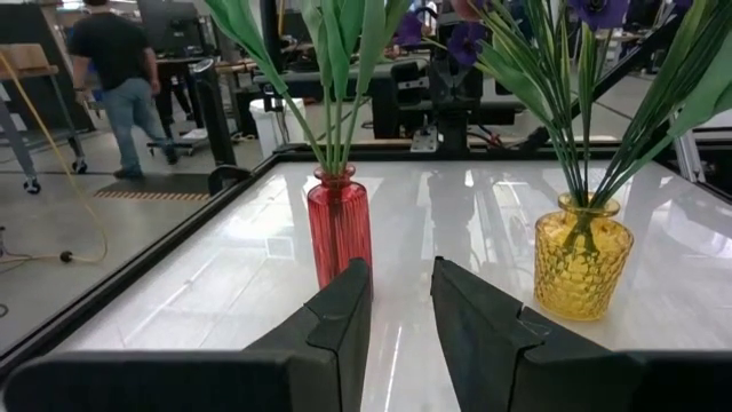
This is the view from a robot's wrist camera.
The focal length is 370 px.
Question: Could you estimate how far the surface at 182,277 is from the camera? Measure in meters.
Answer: Close to 0.431 meters.

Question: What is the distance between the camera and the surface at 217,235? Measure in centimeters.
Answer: About 52.1 centimeters.

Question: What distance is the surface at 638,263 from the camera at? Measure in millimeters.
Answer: Maybe 402 millimeters.

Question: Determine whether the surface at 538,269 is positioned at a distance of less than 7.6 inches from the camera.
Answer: no

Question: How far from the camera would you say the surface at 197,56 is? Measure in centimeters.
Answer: 361.1 centimeters or so.

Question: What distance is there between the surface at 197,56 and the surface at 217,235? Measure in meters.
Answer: Estimated: 3.753 meters.

